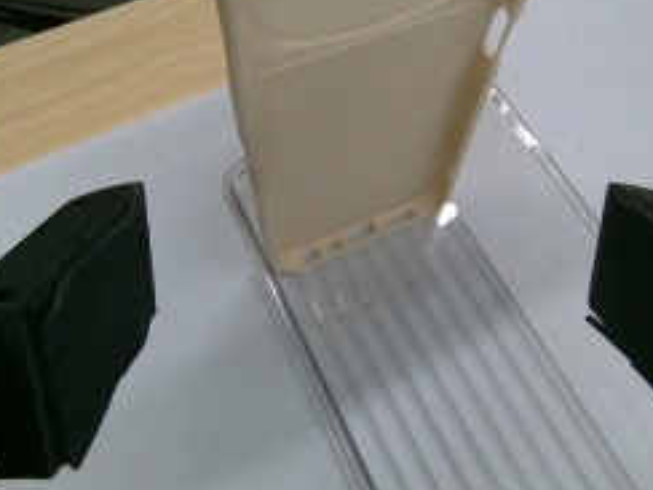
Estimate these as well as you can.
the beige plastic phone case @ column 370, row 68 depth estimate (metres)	0.162
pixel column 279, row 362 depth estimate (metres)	0.224
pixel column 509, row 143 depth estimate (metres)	0.270
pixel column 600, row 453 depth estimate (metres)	0.214
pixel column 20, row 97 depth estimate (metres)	0.297
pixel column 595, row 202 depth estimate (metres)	0.259
